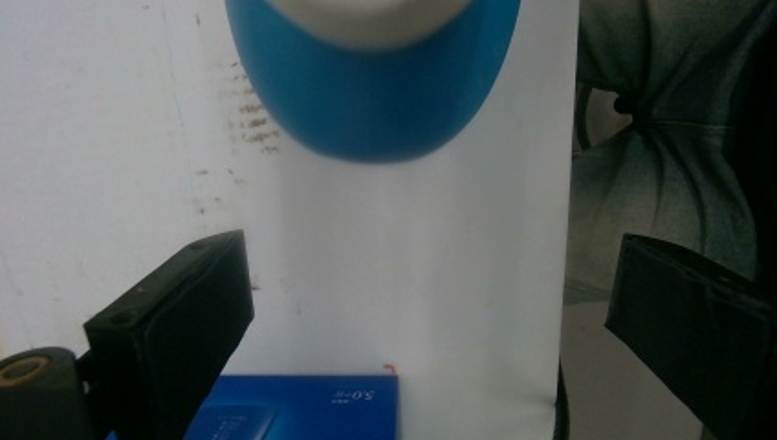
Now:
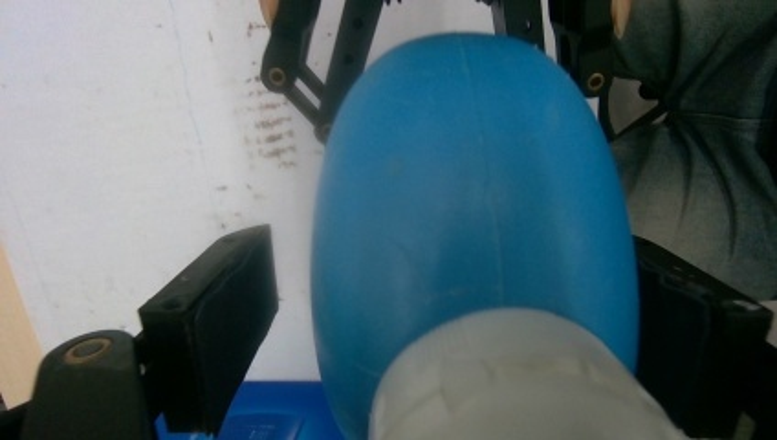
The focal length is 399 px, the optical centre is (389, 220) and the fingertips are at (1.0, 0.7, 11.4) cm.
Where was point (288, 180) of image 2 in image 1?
[271, 165]
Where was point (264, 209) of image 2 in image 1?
[246, 195]
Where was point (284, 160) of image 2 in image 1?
[267, 145]
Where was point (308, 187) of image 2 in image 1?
[291, 173]
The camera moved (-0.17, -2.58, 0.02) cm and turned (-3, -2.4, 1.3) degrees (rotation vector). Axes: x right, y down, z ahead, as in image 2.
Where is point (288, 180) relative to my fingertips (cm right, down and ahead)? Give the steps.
Same point in image 1: (271, 165)
Lens distortion: small
Without the rotation = (271, 165) rotated by (3, 2.4, -1.3) degrees = (287, 147)
Shift in y = 147 - 180 = -33 px
Pixels from centre = 147 - 220 = -73 px
Depth = (focal length * move down - pixels from centre * move ahead) / shift = (399 * (-2.58) - (-73) * 0.02) / (-33) = (-1029.42 - (-1.46)) / (-33) = -1027.96 / (-33) = 31.2 cm
Right of the camera = (x - centre x) * depth / focal length = (288 - 389) * 31.2 / 399 = -7.9 cm
Down from the camera = (y - centre y) * depth / focal length = (180 - 220) * 31.2 / 399 = -3.1 cm
Offset = (right, down, depth) - fingertips = (-7.9, -3.1, 31.2) - (1.0, 0.7, 11.4) = (-8.9, -3.8, 19.8) cm
Between the fingers? no
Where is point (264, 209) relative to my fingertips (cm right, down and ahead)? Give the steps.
Same point in image 1: (246, 195)
Lens distortion: small
Without the rotation = (246, 195) rotated by (3, 2.4, -1.3) degrees = (263, 177)
Shift in y = 177 - 209 = -32 px
Pixels from centre = 177 - 220 = -43 px
Depth = (focal length * move down - pixels from centre * move ahead) / shift = (399 * (-2.58) - (-43) * 0.02) / (-32) = (-1029.42 - (-0.86)) / (-32) = -1028.56 / (-32) = 32.1 cm
Right of the camera = (x - centre x) * depth / focal length = (264 - 389) * 32.1 / 399 = -10.1 cm
Down from the camera = (y - centre y) * depth / focal length = (209 - 220) * 32.1 / 399 = -0.9 cm
Offset = (right, down, depth) - fingertips = (-10.1, -0.9, 32.1) - (1.0, 0.7, 11.4) = (-11.1, -1.6, 20.7) cm
Between the fingers? no
